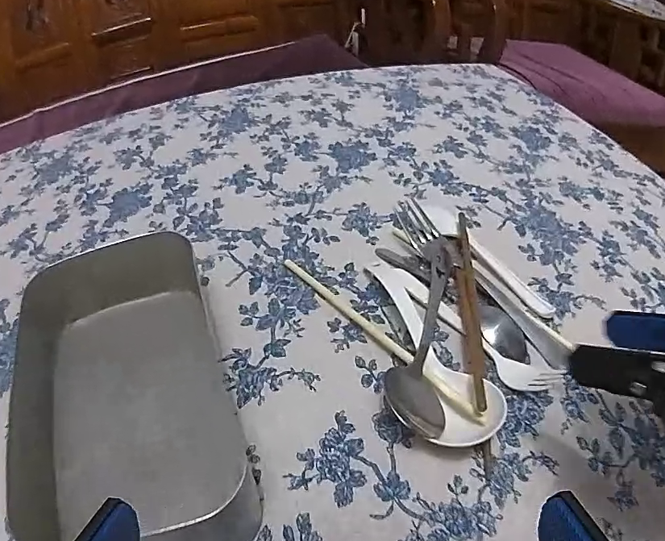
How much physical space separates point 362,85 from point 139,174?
0.34 meters

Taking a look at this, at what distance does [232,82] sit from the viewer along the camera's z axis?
1035 millimetres

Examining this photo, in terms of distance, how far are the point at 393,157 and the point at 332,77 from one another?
0.27 m

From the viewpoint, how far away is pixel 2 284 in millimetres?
382

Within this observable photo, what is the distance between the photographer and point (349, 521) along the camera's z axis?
0.743ft

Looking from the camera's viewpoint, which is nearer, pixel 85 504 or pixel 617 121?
pixel 85 504

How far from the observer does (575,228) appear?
16.44 inches

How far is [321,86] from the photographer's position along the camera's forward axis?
67.9 centimetres

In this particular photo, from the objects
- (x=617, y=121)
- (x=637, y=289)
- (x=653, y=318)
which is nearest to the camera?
(x=653, y=318)

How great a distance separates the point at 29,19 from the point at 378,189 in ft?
3.83

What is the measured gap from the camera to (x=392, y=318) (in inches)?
13.11

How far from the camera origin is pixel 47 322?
30.8 centimetres

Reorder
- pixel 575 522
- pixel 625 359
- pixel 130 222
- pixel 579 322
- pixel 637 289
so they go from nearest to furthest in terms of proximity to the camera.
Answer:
pixel 575 522
pixel 625 359
pixel 579 322
pixel 637 289
pixel 130 222

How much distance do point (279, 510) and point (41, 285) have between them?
0.22 meters

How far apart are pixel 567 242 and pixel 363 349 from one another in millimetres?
220

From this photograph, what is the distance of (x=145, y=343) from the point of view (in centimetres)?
31.8

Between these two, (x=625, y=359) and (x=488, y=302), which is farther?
(x=488, y=302)

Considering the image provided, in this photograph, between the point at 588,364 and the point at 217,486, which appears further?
the point at 217,486

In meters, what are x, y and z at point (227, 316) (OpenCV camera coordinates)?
(-0.073, 0.031, 0.338)

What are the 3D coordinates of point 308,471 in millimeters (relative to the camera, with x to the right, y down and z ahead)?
(-13, 106, 248)

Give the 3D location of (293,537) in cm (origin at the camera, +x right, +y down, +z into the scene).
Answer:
(-2.0, 13.1, 22.0)

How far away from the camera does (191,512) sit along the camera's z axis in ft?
0.75

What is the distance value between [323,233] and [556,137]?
1.189 ft
